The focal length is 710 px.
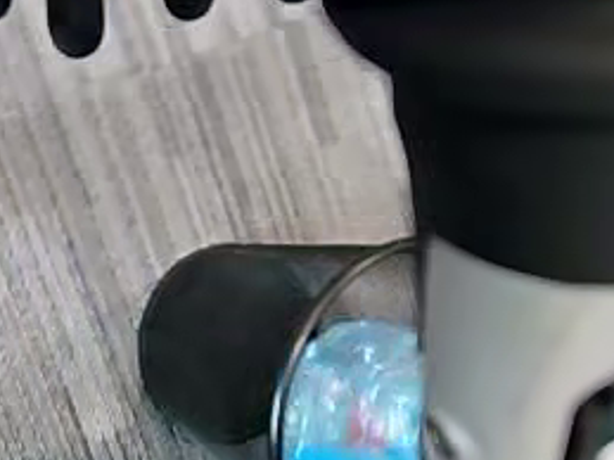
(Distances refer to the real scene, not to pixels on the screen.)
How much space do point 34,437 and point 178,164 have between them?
0.810 feet

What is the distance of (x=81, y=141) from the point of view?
0.55 meters

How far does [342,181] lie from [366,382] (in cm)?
35.8

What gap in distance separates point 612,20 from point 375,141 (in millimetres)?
670

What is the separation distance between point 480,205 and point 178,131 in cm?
55.2

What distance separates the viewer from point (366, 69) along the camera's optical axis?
2.300 ft

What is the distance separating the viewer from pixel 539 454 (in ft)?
0.25

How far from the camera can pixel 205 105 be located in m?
0.60

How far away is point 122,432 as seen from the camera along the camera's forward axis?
0.58 metres

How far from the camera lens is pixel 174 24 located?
1.915ft

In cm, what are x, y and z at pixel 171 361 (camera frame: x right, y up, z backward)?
(-10.1, -9.8, -53.6)

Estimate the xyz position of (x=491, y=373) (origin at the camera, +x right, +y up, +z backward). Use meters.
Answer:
(0.016, -0.013, -0.071)

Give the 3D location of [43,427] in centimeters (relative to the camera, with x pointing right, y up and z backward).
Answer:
(-20.4, -15.5, -54.6)

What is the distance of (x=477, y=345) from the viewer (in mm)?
70

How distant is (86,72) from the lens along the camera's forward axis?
1.782ft

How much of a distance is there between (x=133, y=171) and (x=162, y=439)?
226mm

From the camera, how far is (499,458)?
7.8 centimetres
